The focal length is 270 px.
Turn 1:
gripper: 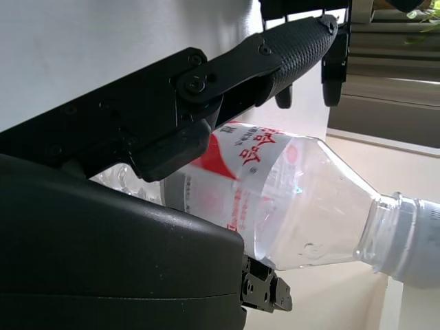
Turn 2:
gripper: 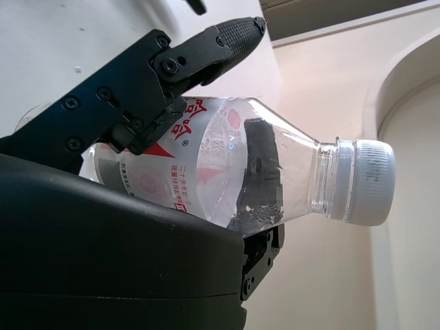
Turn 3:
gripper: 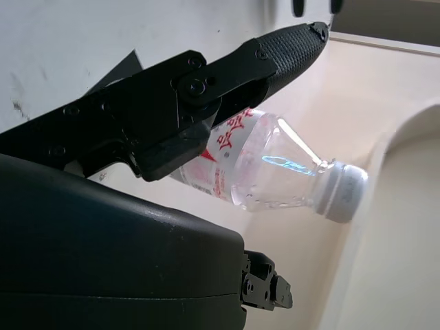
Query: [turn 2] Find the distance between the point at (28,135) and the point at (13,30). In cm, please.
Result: Just about 21.4 cm.
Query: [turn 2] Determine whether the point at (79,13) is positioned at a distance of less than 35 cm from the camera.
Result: Yes
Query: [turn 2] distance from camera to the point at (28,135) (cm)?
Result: It's 6.6 cm away.
